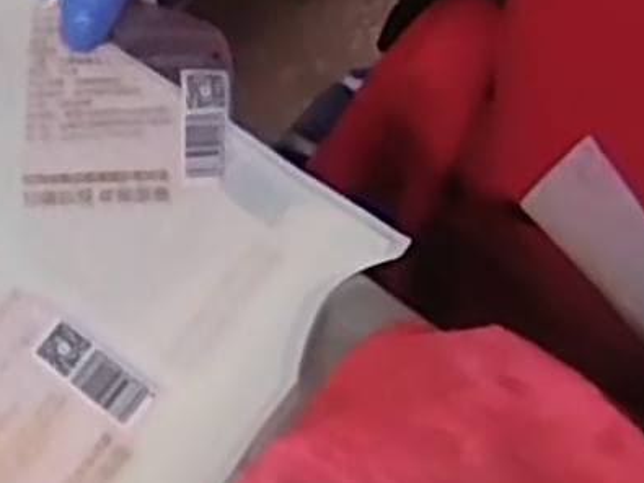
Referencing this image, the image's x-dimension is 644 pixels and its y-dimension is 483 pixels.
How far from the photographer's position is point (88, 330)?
364mm

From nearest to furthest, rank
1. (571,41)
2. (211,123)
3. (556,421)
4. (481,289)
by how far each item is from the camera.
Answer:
1. (556,421)
2. (571,41)
3. (211,123)
4. (481,289)

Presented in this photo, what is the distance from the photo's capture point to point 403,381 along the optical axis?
0.32 m

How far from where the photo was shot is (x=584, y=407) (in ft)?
1.01

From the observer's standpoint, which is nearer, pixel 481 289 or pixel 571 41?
pixel 571 41

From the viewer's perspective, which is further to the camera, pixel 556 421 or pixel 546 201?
pixel 546 201

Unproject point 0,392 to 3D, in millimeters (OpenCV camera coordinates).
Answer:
(-99, 47, 359)

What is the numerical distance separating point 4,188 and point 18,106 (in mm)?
29

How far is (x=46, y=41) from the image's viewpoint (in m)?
0.39

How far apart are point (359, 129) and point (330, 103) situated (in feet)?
0.47

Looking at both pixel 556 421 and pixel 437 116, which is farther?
pixel 437 116

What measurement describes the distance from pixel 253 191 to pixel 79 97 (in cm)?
6.9

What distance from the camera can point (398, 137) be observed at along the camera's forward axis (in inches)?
19.27

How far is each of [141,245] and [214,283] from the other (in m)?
0.03

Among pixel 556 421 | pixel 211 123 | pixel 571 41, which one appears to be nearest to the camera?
pixel 556 421

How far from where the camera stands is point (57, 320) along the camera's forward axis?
0.36 meters

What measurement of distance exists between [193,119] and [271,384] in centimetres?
9.3

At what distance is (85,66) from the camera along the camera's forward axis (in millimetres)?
389

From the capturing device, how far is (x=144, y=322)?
0.36 meters

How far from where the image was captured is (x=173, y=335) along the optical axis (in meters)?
0.36

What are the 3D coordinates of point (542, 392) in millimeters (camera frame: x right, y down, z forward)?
(57, 39, 308)

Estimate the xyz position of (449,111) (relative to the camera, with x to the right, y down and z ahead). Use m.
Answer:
(0.051, -0.052, 0.468)

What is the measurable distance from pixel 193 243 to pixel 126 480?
0.08 metres
